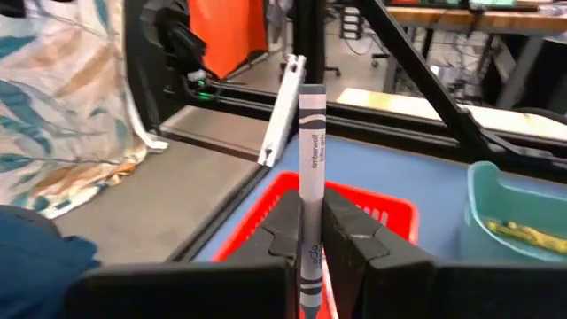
Q: depth of the single gray-wrapped crayon at (310,151)
I need it in meters.
A: 0.09
Q: If you stretched a string from the single gray-wrapped crayon at (310,151) straight to the red basket at (396,213), how long would it be? I need it in meters.
A: 0.16
Q: Need to know how much deeper the surface at (554,160) is than the red basket at (396,213). I need it in meters.
A: 0.10
Q: how far away is the surface at (35,125) from the camera in this shot
I need it in meters.
A: 1.40
